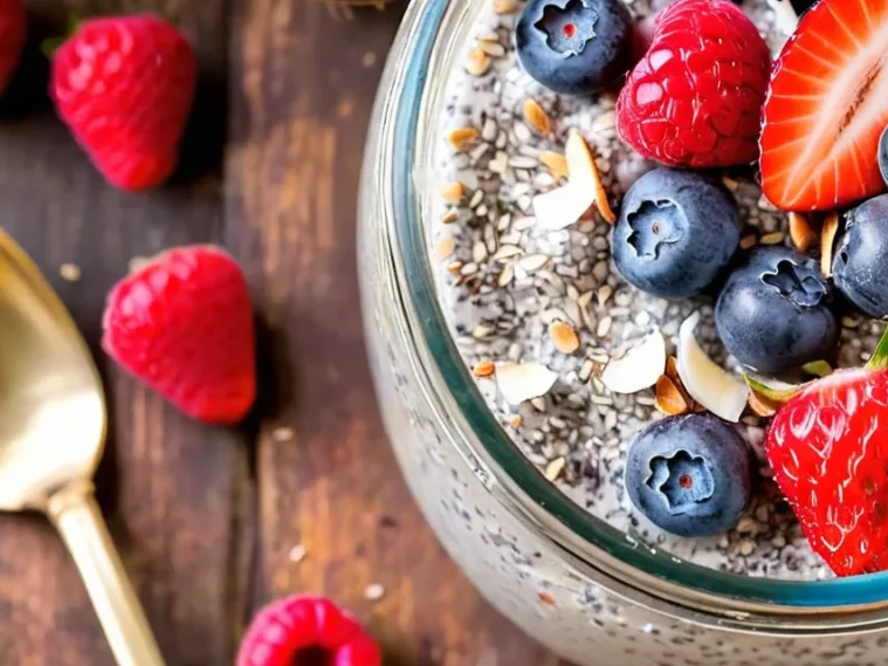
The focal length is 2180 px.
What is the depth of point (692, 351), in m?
0.268
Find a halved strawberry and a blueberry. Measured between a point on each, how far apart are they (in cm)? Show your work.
Halved strawberry: pixel (849, 90), depth ≈ 27.0 cm
Blueberry: pixel (778, 314), depth ≈ 25.9 cm
Gap in the image plane ≈ 2.9 cm
Depth gap = 27.0 - 25.9 = 1.1 cm
Total distance = sqrt(gap in the image plane^2 + depth gap^2) = sqrt(2.9^2 + 1.1^2) = 3.1 cm
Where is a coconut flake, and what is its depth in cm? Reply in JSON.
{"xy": [708, 376], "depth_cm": 26.7}
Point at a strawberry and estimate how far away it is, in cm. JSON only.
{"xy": [864, 462], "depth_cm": 25.0}
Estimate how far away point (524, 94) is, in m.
0.282
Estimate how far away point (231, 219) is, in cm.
35.3
